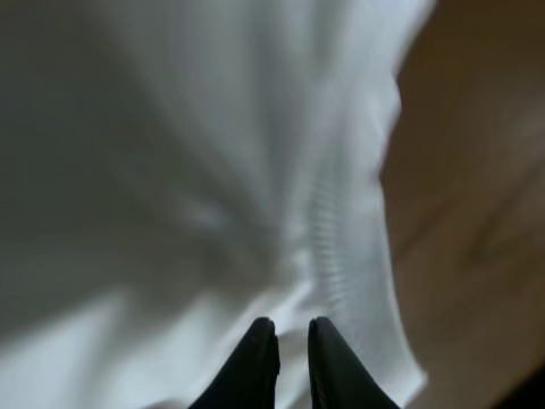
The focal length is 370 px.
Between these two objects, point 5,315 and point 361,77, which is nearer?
point 5,315

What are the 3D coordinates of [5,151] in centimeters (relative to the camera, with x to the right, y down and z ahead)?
(-8.1, -1.6, 11.5)

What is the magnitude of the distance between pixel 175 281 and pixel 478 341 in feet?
0.708

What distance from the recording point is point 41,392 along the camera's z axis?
143 millimetres

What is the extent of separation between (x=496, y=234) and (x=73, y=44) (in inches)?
9.19

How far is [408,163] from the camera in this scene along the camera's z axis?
175mm

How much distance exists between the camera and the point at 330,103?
0.150m

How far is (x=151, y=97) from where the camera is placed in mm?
125

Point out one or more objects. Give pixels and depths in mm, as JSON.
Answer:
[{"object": "white fabric", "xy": [156, 170], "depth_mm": 133}]

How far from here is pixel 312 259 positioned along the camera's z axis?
171 mm

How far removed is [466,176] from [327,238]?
0.287 feet

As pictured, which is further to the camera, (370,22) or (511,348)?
(511,348)

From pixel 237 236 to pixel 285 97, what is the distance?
59 mm

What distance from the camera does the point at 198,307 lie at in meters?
0.156

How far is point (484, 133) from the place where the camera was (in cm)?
18.7

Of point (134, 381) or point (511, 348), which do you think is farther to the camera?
point (511, 348)

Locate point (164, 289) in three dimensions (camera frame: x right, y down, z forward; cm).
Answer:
(-4.3, 3.3, 14.8)

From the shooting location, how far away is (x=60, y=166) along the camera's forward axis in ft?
0.400
